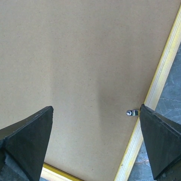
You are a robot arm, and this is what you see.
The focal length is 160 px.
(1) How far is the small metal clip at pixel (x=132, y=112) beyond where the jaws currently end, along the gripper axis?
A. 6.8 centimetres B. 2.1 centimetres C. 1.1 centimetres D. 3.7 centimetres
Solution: D
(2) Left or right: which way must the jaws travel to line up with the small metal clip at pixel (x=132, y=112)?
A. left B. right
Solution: B
